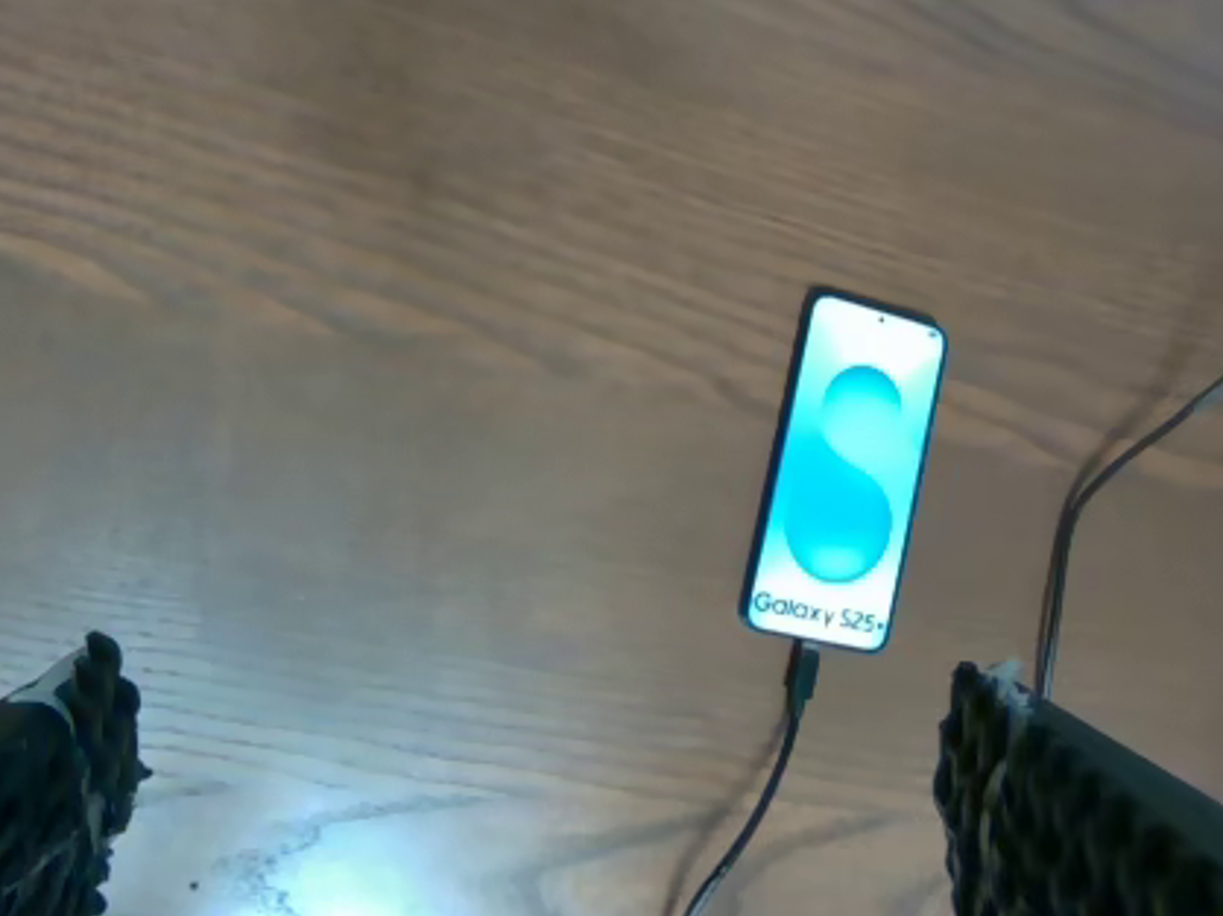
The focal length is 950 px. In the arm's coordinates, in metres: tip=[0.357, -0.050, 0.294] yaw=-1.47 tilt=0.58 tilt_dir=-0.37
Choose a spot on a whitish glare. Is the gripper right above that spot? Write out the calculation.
Whitish glare: pixel (270, 864)
Spot straight below the gripper: (327, 515)
Error right in the image ~ -0.019 m
Error up in the image ~ -0.139 m
Image right, in the arm's axes = (cos(yaw), sin(yaw)) = (cos(-1.47), sin(-1.47)) = (0.101, -0.995)
Image up, in the arm's axes = (-sin(yaw), cos(yaw)) = (0.995, 0.101)
Move = error right * image right + error up * image up = -0.019 * (0.101, -0.995) + (-0.139) * (0.995, 0.101) = (-0.140, 0.005) m
Goal = tip + move = (0.357, -0.050) + (-0.140, 0.005) = (0.217, -0.045) m
Length of the move = sqrt((-0.140)**2 + 0.005**2) = 0.140 m
Lined up (within 0.02 m)? 0.140 >= 0.02, so no
